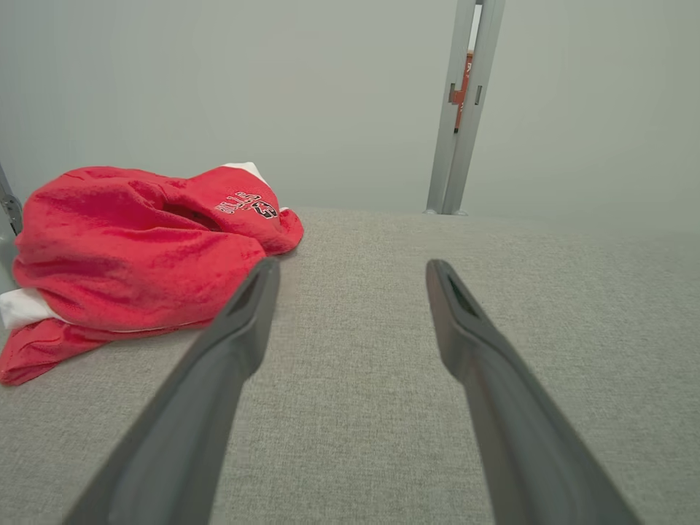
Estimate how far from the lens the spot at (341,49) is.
Estimated at 62.9 cm.
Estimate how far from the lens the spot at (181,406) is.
Estimated at 6.3 cm.
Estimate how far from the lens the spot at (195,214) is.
Estimated at 29.9 cm.
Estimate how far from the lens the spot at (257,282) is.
Estimated at 9.4 cm.
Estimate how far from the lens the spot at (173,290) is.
Estimated at 24.2 cm.
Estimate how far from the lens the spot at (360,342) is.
Estimated at 26.4 cm.
